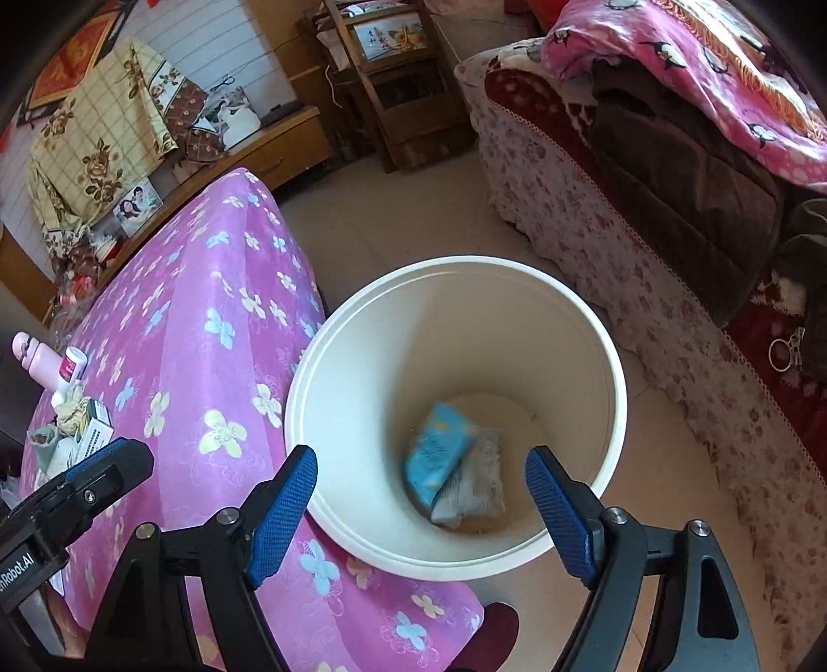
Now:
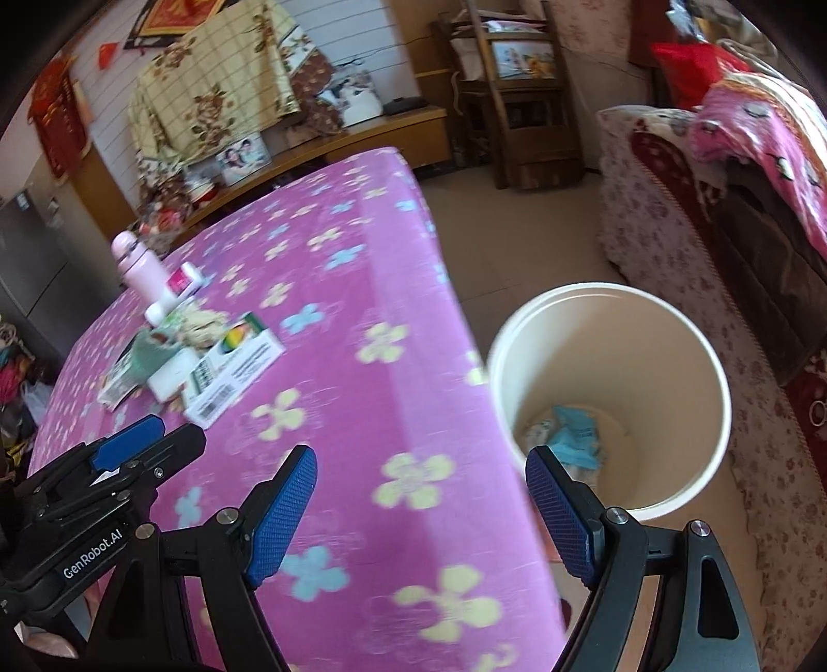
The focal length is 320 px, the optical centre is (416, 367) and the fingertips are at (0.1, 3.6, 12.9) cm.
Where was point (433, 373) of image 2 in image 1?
[178, 445]
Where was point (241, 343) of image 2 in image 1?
[84, 432]
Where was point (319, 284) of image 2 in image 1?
[137, 354]
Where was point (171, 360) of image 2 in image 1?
[55, 452]
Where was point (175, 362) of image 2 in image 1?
[58, 453]
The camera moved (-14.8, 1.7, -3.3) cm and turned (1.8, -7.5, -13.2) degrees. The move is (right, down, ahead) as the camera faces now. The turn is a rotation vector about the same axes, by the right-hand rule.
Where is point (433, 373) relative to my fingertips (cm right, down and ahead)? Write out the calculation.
Match in image 1: (178, 445)
Lens distortion: too large to triangulate
Depth by eye ≈ 20.8 cm
Right of the camera = (x − centre x) × depth ÷ focal length = (433 − 416) × 20.8 ÷ 320 = 1.1 cm
Down from the camera = (y − centre y) × depth ÷ focal length = (373 − 367) × 20.8 ÷ 320 = 0.4 cm
From the fingertips = (right, down, depth) − fingertips = (1.1, 0.4, 20.8) − (0.1, 3.6, 12.9) = (1.0, -3.2, 7.9) cm
Between the fingers? no
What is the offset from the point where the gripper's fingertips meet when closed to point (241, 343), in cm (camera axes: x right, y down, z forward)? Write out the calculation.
Match in image 1: (84, 432)
Lens distortion: too large to triangulate
Depth by eye ≈ 24.0 cm
Right of the camera ≈ -14.8 cm
Down from the camera ≈ -2.0 cm
From the fingertips = (right, down, depth) − fingertips = (-14.8, -2.0, 24.0) − (0.1, 3.6, 12.9) = (-14.9, -5.6, 11.1) cm
Between the fingers? no
